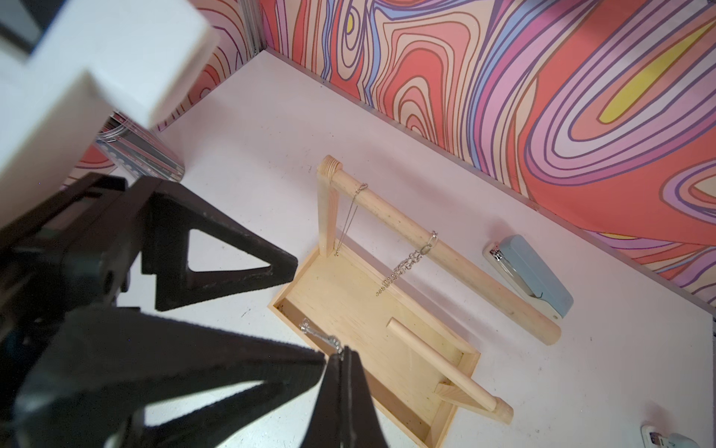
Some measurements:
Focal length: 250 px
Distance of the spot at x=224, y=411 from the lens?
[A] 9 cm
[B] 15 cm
[A]
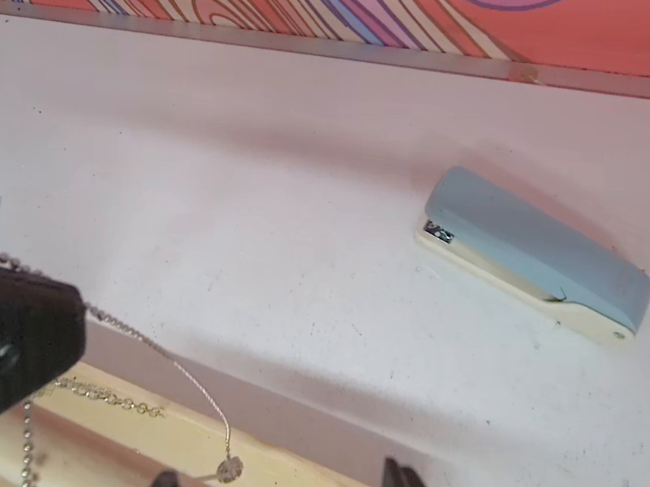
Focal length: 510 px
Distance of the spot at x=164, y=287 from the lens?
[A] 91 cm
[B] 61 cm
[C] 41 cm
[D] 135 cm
[C]
